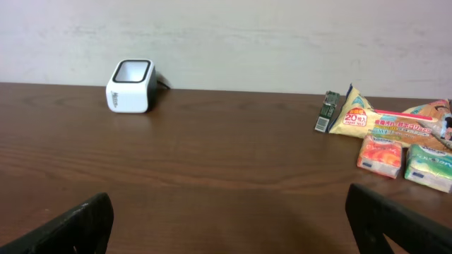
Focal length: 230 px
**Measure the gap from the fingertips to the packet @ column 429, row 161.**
38.2 cm, roughly.

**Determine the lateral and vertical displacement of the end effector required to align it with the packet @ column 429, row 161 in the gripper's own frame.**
Move 29.8 cm right and 11.4 cm down.

